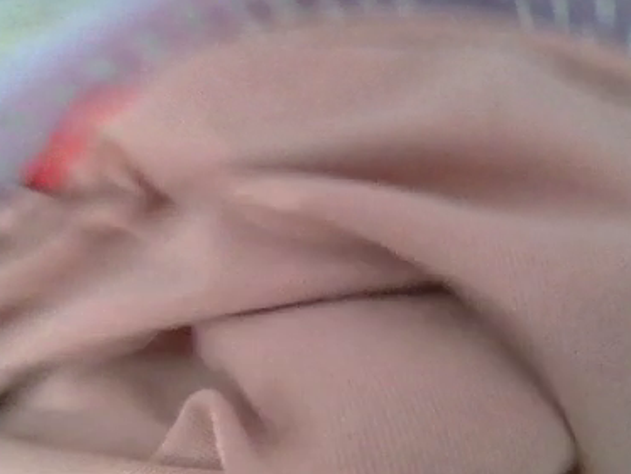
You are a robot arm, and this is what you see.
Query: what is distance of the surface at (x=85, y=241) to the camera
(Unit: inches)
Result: 6.6 in.
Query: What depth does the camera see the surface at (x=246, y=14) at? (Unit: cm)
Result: 20.1 cm.
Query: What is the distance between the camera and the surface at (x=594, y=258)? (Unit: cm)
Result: 9.6 cm.
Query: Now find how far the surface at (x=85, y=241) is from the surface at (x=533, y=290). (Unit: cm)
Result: 11.6 cm.
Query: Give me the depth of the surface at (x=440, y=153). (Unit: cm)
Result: 12.8 cm.
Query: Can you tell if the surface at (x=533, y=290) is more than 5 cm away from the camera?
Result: Yes.
